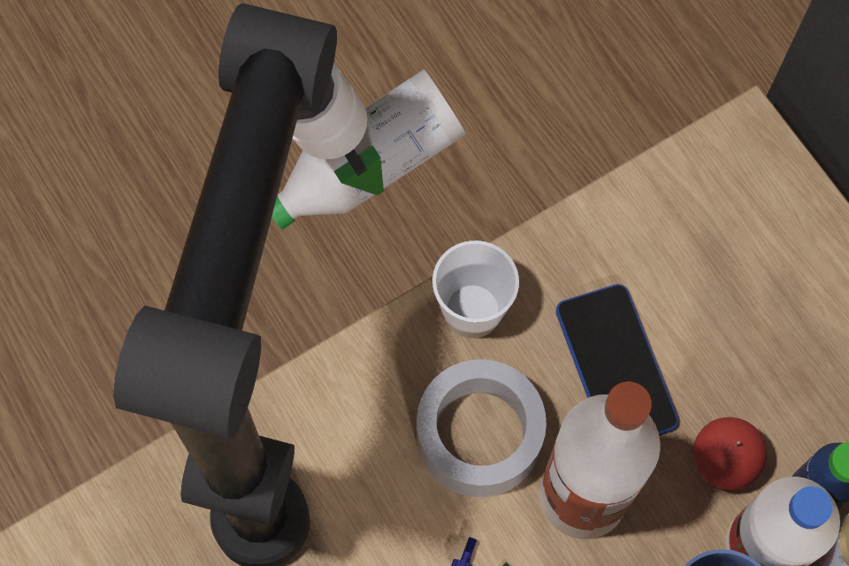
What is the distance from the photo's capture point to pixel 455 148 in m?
2.320

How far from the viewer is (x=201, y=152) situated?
2316mm

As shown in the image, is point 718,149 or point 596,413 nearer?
point 596,413

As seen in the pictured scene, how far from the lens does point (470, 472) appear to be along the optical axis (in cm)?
129.4

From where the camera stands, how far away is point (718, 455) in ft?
4.246

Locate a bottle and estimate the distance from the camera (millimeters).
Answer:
(394, 135), 1312 millimeters

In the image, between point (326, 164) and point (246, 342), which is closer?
point (246, 342)

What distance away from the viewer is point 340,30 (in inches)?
93.91

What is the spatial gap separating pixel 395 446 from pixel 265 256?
3.119 feet

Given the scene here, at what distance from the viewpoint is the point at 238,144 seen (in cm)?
99.3

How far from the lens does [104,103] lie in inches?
92.20

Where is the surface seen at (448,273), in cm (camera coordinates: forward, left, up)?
(135.4, -2.1, 0.8)

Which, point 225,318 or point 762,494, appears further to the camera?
point 762,494

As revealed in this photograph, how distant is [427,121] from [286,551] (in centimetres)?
37.7

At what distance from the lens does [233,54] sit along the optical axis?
1.062 m

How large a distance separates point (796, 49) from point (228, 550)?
0.693 m

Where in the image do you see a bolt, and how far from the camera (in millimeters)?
(466, 554), 1305 millimeters

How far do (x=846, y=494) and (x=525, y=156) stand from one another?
1.141 m

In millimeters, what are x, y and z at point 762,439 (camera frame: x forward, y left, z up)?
(1311, -285, -131)
